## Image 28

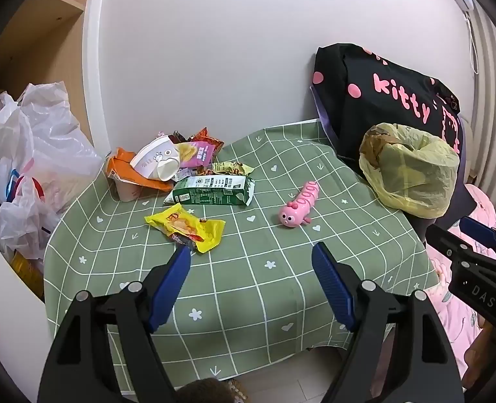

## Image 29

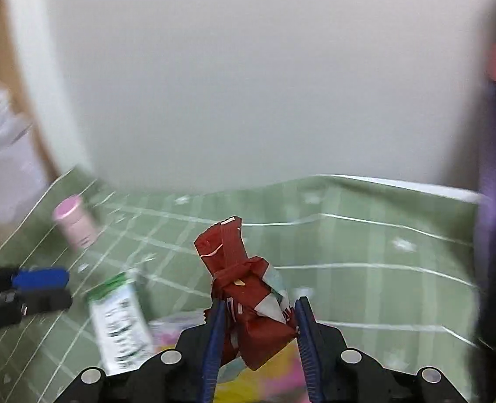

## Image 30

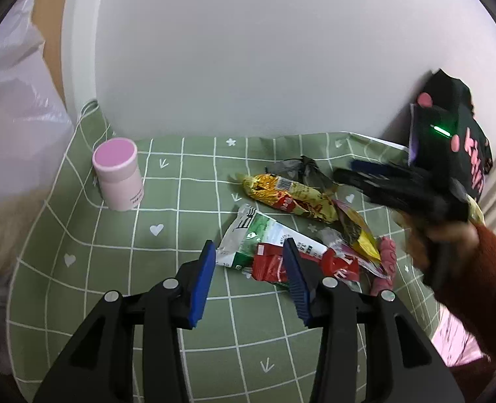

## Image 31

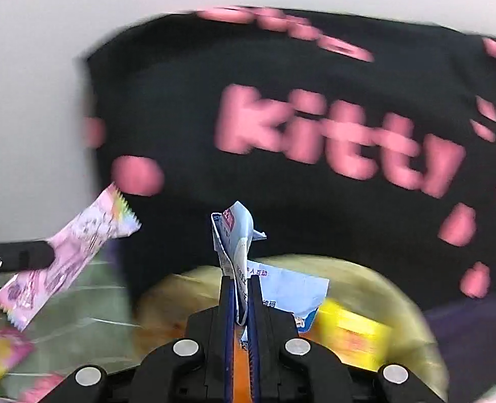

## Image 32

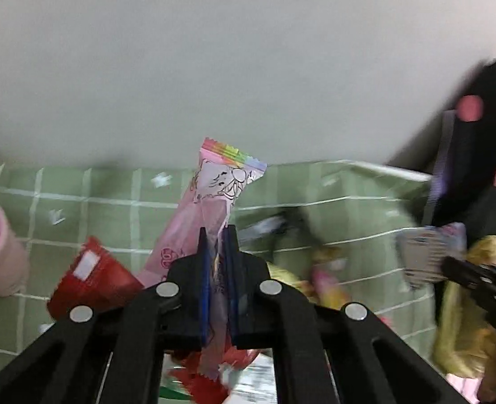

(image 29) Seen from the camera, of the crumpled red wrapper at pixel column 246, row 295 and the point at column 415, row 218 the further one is the point at column 415, row 218.
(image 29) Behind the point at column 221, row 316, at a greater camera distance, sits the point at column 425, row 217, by 10.8 centimetres.
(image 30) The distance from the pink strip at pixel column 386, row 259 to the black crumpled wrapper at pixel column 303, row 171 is 18.9 centimetres.
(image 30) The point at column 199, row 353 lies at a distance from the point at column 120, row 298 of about 11.8 centimetres.
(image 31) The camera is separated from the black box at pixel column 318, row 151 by 28.1 centimetres.
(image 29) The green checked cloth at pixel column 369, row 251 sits 20.6 centimetres from the camera.
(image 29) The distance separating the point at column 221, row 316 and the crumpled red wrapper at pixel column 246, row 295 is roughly 1.6 centimetres.
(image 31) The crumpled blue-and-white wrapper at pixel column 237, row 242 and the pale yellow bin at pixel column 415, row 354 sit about 16.9 centimetres from each other.
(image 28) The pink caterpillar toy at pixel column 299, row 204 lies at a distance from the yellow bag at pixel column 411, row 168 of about 22.7 centimetres.
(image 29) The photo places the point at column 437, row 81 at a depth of 17.2 centimetres.
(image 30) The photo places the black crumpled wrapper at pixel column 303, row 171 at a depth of 30.3 centimetres.
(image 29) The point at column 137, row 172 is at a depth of 38.8 centimetres.
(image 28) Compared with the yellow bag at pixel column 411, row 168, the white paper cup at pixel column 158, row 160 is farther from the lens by 8.8 centimetres.
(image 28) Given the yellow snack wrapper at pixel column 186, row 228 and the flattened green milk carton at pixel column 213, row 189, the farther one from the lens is the flattened green milk carton.
